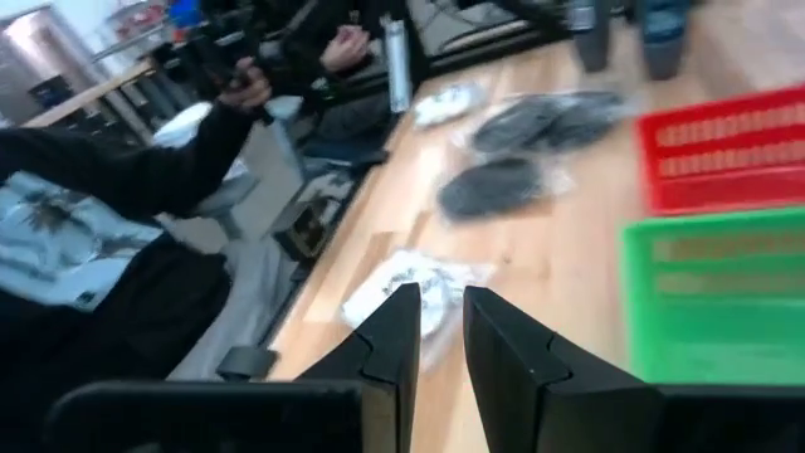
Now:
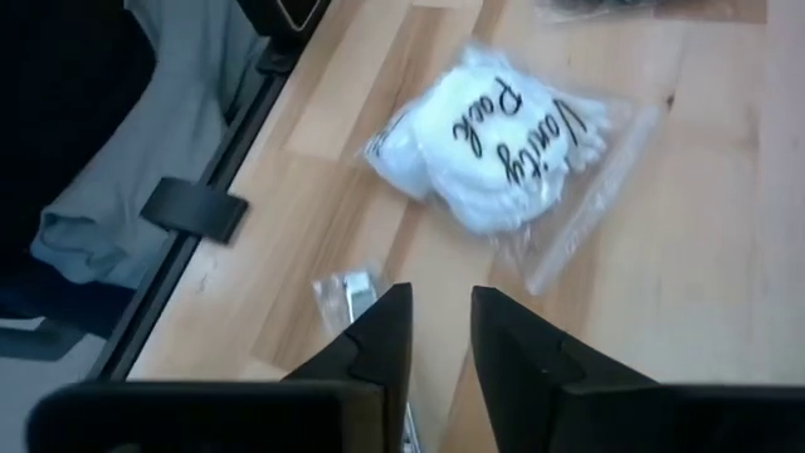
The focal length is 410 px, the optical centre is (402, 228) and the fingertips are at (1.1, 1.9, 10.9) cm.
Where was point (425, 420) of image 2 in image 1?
out of view
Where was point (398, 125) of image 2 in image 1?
[356, 294]
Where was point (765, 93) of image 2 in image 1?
[552, 250]
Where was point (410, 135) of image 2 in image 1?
[361, 298]
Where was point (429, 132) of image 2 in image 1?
[370, 295]
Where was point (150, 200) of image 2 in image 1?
[222, 362]
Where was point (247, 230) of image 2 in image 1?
[277, 369]
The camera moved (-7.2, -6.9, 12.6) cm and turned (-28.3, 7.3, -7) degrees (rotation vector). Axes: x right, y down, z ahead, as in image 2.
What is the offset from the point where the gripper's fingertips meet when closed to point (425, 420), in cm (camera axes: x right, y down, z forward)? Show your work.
Match in image 1: out of view, so can't triangulate
Estimated depth ≈ 15.0 cm
Right of the camera = (x - centre x) * depth / focal length = (425 - 402) * 15.0 / 410 = 0.8 cm
Down from the camera = (y - centre y) * depth / focal length = (420 - 228) * 15.0 / 410 = 7.0 cm
From the fingertips = (right, down, depth) - fingertips = (0.8, 7.0, 15.0) - (1.1, 1.9, 10.9) = (-0.3, 5.1, 4.1) cm
Would the fingertips close on that exact spot? no
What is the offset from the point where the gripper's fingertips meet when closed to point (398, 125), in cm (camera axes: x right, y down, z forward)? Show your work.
Match in image 1: (356, 294)
Lens distortion: small
With the camera's turn undone = (356, 294) rotated by (28.3, -7.3, 7) degrees = (302, 75)
Disparity in x = 302 - 398 = -96 px
Pixels from centre = 302 - 402 = -100 px
Depth = (focal length * move right - pixels from centre * move ahead) / disparity = (410 * (-7.2) - (-100) * 12.6) / (-96) = (-2952 - (-1260)) / (-96) = -1692 / (-96) = 17.6 cm
Right of the camera = (x - centre x) * depth / focal length = (398 - 402) * 17.6 / 410 = -0.2 cm
Down from the camera = (y - centre y) * depth / focal length = (125 - 228) * 17.6 / 410 = -4.4 cm
From the fingertips = (right, down, depth) - fingertips = (-0.2, -4.4, 17.6) - (1.1, 1.9, 10.9) = (-1.3, -6.3, 6.7) cm
Would the fingertips close on that exact spot? no
